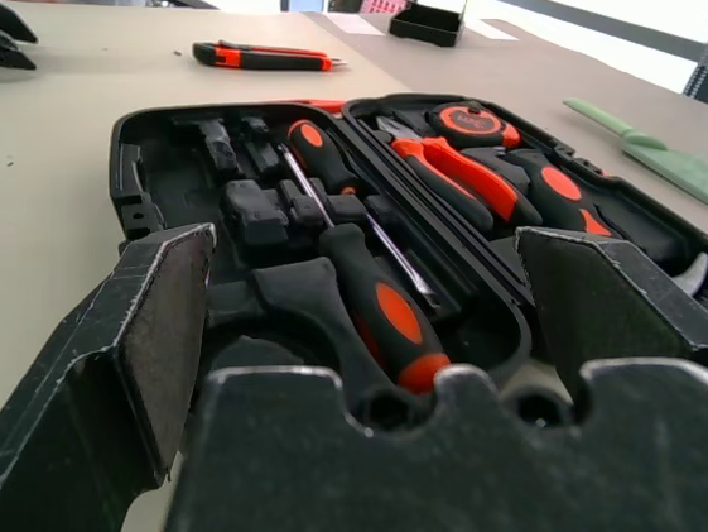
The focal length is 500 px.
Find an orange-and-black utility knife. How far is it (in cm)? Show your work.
Position in the image: (215, 54)
Endpoints: (193, 51), (343, 65)
Span in the image = √((343 - 193)² + (65 - 51)²) = 151 px
Real span ≈ 15.8 cm
Depth = focal length · real span / span in the image = 500 · 15.8 / 151 = 52.3 cm
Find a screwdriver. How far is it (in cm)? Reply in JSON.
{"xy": [394, 326], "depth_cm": 18.8}
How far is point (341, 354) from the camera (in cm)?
17.5
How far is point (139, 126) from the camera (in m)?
0.299
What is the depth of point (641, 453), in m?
0.044
